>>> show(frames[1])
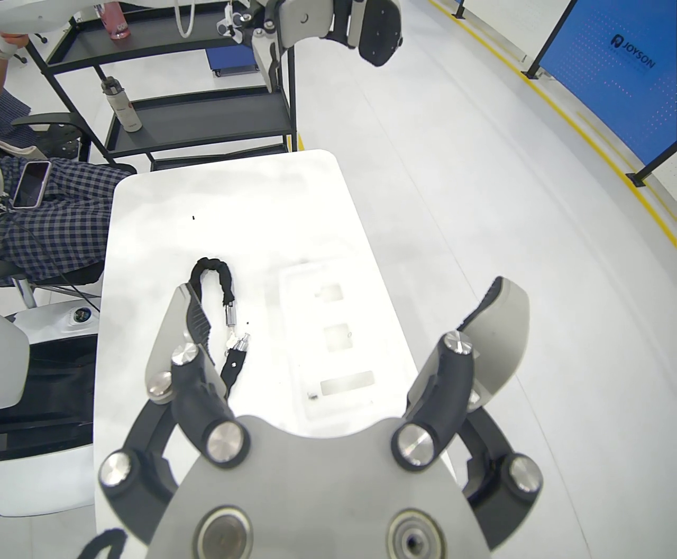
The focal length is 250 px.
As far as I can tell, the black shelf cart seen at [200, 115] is 43.2 inches from the camera.
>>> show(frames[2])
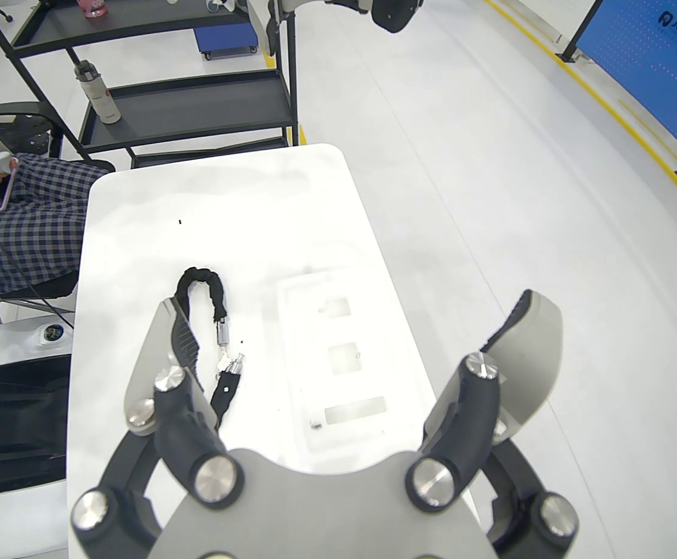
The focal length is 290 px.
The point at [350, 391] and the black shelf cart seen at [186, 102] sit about 49.1 inches from each other.
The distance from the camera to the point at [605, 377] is 44.3 inches.
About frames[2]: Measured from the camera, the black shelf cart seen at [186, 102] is 43.3 inches away.
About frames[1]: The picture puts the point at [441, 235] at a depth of 53.6 inches.
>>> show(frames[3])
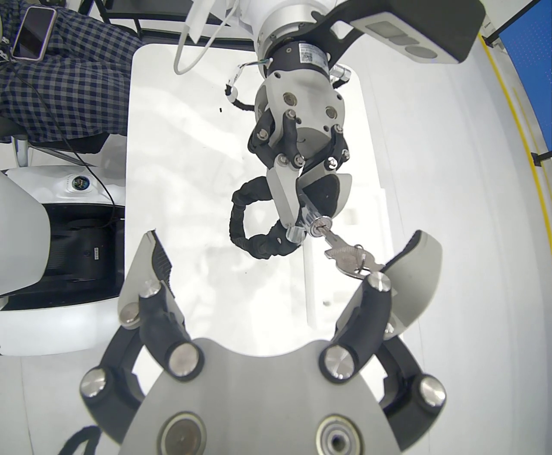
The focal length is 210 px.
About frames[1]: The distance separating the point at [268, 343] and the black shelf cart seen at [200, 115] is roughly 44.2 inches.
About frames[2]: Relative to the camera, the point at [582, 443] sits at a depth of 39.6 inches.
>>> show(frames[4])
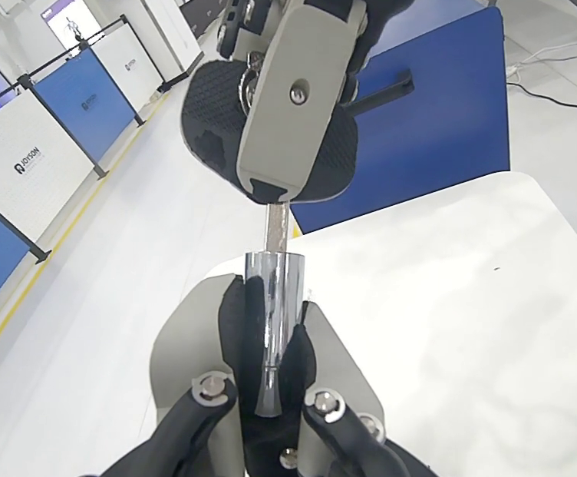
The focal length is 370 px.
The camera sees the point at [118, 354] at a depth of 65.8 inches.
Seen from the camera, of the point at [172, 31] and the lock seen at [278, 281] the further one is the point at [172, 31].
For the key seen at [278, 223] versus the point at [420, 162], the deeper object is the point at [420, 162].
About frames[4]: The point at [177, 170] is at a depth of 126.6 inches.
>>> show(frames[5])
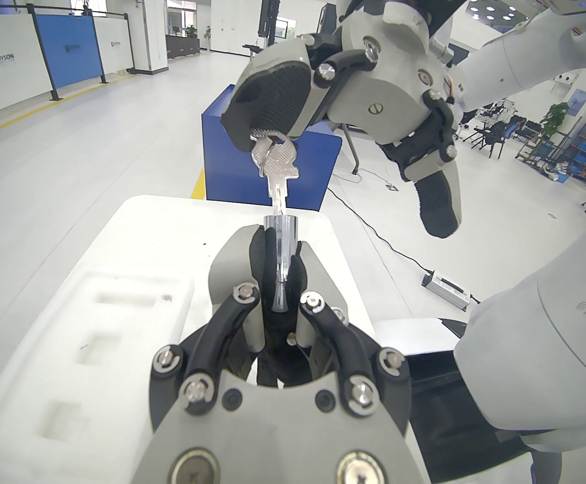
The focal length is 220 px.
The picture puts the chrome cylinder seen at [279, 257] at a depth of 4.3 inches.
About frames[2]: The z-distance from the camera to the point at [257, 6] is 8.2 inches.
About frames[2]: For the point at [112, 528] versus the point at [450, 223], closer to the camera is the point at [112, 528].
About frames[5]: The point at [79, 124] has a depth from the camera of 91.0 inches.
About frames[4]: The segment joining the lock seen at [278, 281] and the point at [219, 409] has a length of 1.7 inches.
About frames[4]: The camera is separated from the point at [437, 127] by 25.9 inches.
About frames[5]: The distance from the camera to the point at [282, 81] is 4.1 inches.
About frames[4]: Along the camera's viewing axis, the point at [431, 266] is 20.8 inches out.
